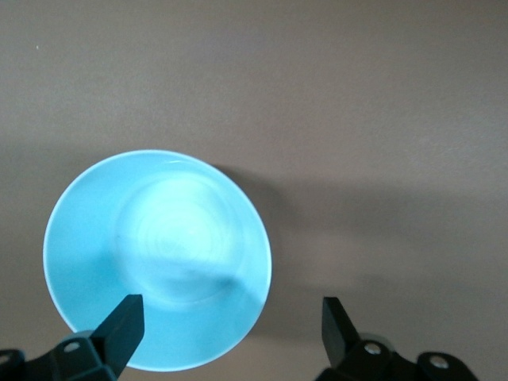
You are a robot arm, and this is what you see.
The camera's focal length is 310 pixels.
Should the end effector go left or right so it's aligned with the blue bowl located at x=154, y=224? left
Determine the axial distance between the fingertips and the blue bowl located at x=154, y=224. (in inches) 1.4 inches
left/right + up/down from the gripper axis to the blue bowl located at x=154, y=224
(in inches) 2.1 inches to the left; 1.4 inches up
